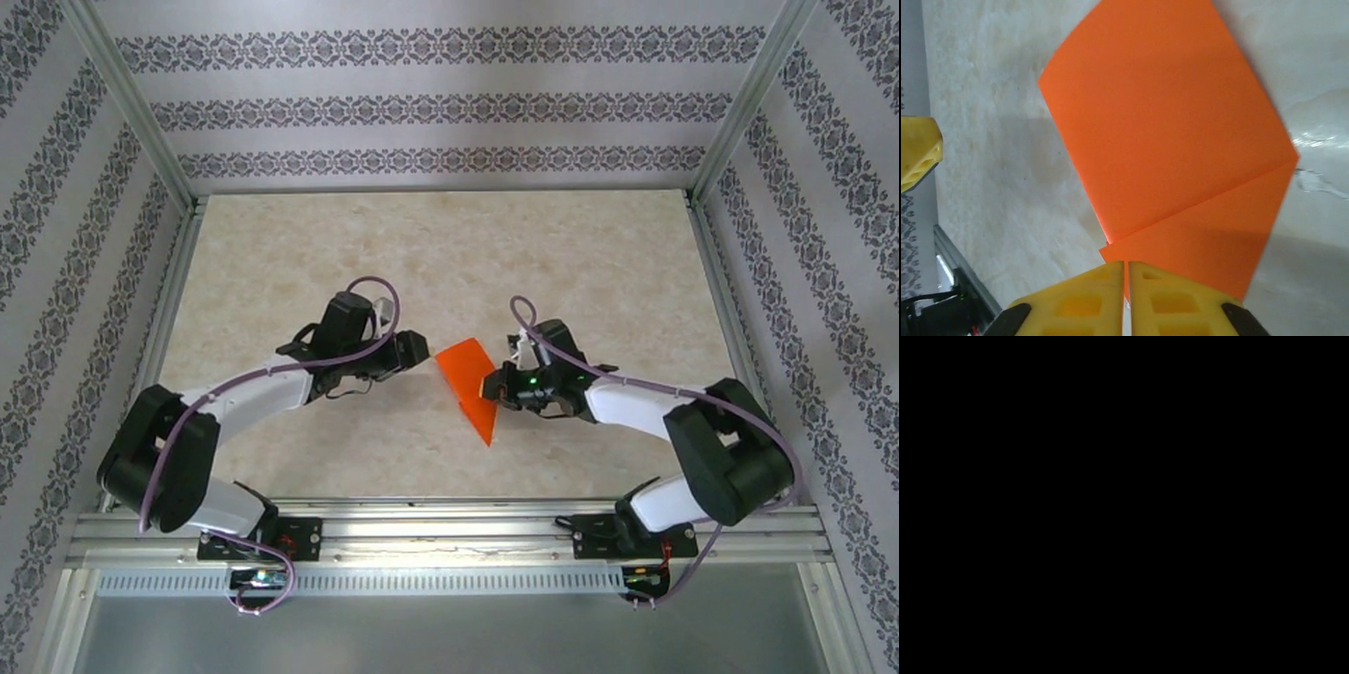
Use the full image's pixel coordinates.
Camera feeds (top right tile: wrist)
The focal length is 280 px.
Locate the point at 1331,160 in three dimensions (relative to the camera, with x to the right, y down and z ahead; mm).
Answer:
(67, -4, 88)

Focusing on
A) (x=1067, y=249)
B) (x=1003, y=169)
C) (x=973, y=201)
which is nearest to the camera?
(x=1067, y=249)

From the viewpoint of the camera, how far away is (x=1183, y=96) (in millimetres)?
112

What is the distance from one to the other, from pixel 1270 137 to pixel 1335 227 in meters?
0.04

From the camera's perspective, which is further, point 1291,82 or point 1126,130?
point 1126,130

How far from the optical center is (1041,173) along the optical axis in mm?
232

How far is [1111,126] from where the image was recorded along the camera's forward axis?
0.428 ft

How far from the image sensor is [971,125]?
360 mm

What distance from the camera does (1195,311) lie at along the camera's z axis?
64 mm

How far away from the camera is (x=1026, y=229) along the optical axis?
0.27 metres

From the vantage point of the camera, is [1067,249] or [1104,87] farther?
[1067,249]

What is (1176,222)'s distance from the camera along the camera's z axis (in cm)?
12.0

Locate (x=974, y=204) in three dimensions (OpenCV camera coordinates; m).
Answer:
(-0.214, 0.047, 0.387)

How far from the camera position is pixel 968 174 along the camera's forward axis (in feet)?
1.28

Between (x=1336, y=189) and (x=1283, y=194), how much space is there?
16mm

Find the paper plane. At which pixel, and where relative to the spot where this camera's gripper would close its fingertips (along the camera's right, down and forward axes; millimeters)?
(1174,140), offset (20, -48, 24)

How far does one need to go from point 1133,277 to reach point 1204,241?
49 mm

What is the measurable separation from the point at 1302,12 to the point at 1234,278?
10.0cm
